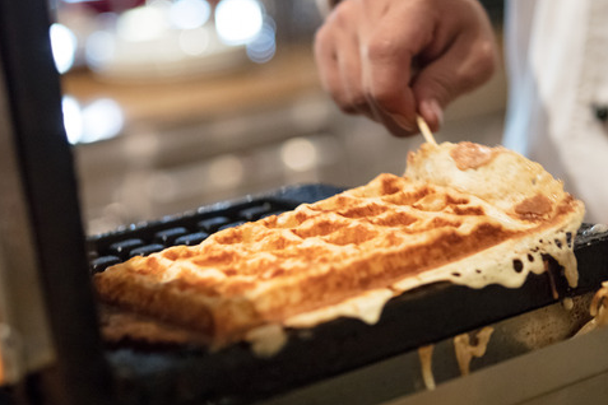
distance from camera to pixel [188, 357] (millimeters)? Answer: That's 583 mm.
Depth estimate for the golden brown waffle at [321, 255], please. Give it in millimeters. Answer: Maybe 642 mm.
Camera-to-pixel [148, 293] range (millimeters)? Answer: Its depth is about 627 mm.
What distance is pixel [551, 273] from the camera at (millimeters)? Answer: That's 651 mm.
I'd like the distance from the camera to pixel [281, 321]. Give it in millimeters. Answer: That's 600 mm.
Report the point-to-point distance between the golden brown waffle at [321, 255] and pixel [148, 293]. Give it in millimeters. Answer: I get 79 mm.
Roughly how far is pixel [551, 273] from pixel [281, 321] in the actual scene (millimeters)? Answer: I get 133 mm.
